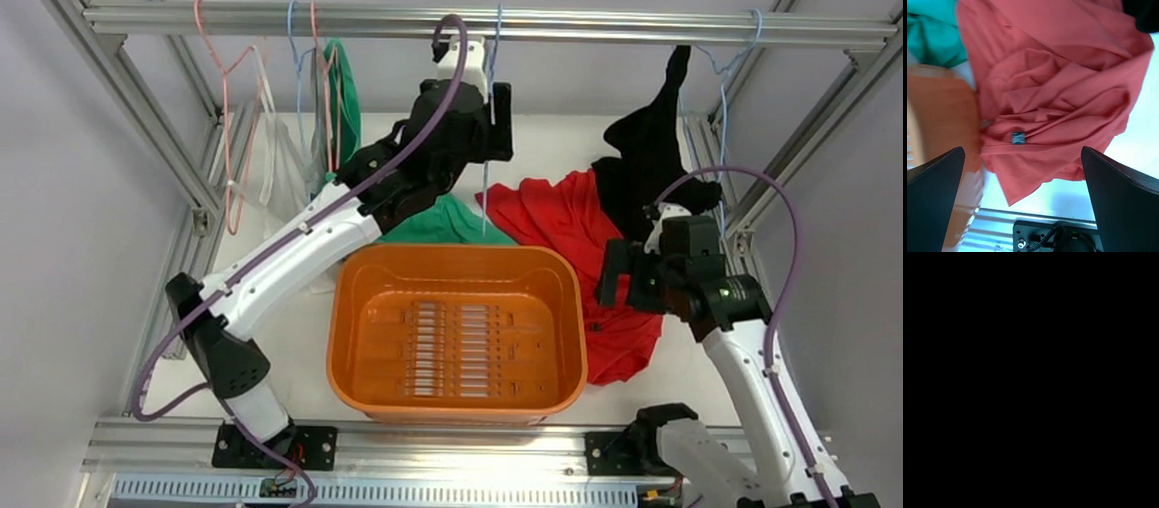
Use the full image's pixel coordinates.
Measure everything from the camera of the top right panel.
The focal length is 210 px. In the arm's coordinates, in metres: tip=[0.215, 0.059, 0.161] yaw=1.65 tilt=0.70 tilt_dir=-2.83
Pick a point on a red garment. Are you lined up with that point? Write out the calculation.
Red garment: pixel (1065, 94)
Where the gripper would land, going straight down: (1037, 128)
Offset right in the image ≈ 0.029 m
Offset up in the image ≈ 0.039 m
Image right, in the arm's axes = (cos(yaw), sin(yaw)) = (cos(1.65), sin(1.65)) = (-0.079, 0.997)
Image up, in the arm's axes = (-sin(yaw), cos(yaw)) = (-0.997, -0.079)
Move = offset right · image right + offset up · image up = 0.029 · (-0.079, 0.997) + 0.039 · (-0.997, -0.079) = (-0.041, 0.026) m
Goal = tip + move = (0.215, 0.059) + (-0.041, 0.026) = (0.174, 0.085) m
Length of the move = √((-0.041)² + 0.026²) = 0.049 m
Lined up (within 0.02 m)? 0.049 ≥ 0.02, so no
